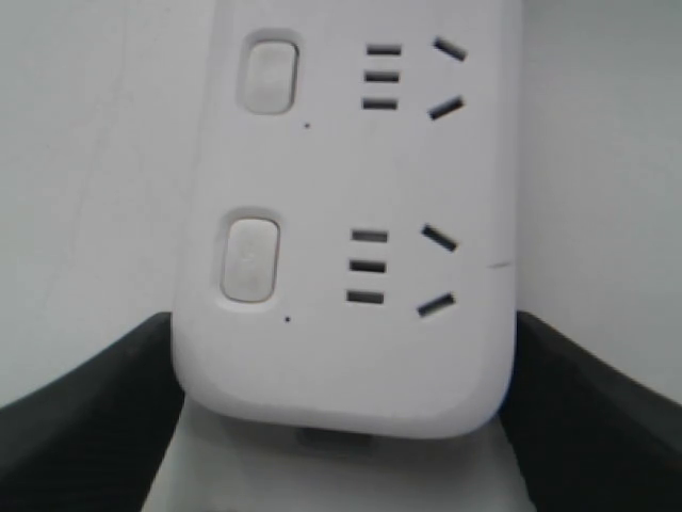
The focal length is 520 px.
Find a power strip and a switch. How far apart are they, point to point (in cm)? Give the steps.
Power strip: pixel (344, 301), depth ≈ 10.4 cm
Switch: pixel (249, 267), depth ≈ 10.8 cm
Offset in the image plane ≈ 2.1 cm
Depth offset = 10.8 − 10.4 = 0.4 cm
Straight-line distance = √(offset in the image plane² + depth offset²) = √(2.1² + 0.4²) = 2.1 cm
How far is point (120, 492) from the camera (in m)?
0.09
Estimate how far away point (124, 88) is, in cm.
15.5
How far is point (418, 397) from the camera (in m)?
0.10
